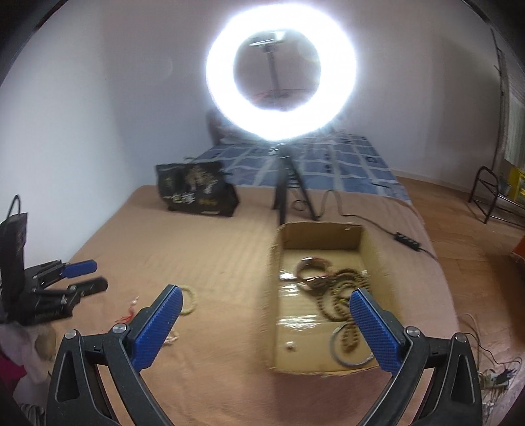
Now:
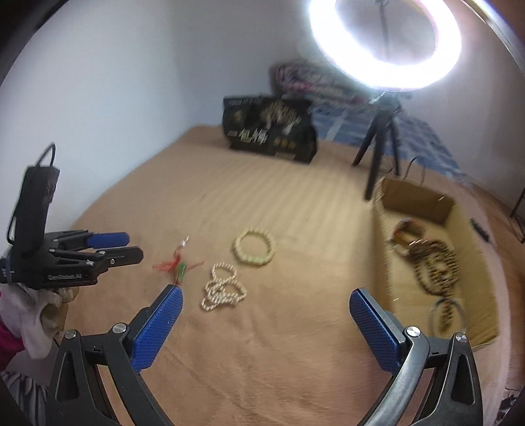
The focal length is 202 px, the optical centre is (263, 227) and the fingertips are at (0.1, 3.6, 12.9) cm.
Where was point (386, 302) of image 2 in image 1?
[280, 336]
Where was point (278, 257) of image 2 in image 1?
[199, 306]
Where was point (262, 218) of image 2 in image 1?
[188, 275]
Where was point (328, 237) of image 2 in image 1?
[239, 285]
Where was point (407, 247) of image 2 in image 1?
[308, 284]
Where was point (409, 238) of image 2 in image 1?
[312, 274]
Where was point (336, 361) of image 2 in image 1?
[246, 381]
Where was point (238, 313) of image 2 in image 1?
[174, 349]
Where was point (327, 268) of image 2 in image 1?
[237, 310]
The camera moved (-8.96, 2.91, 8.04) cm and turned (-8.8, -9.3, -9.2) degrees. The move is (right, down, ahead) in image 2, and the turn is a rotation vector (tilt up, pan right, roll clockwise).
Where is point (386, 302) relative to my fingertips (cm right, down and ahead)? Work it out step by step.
Same point in image 1: (280, 336)
Lens distortion: too large to triangulate
Depth ~ 15.3 cm
Right of the camera ~ 11.3 cm
Down from the camera ~ 6.9 cm
Offset = (right, down, depth) - fingertips = (11.3, 6.9, 15.3) - (0.1, 3.6, 12.9) = (11.2, 3.3, 2.4) cm
Is that point where the fingertips would close? no
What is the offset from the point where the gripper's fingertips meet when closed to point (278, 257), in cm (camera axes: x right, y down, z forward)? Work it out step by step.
Same point in image 1: (199, 306)
Lens distortion: too large to triangulate
Depth ~ 25.9 cm
Right of the camera = (x - centre x) * depth / focal length = (278 - 263) * 25.9 / 202 = 1.9 cm
Down from the camera = (y - centre y) * depth / focal length = (257 - 227) * 25.9 / 202 = 3.8 cm
Offset = (right, down, depth) - fingertips = (1.9, 3.8, 25.9) - (0.1, 3.6, 12.9) = (1.8, 0.2, 13.0) cm
Is that point where the fingertips would close? no
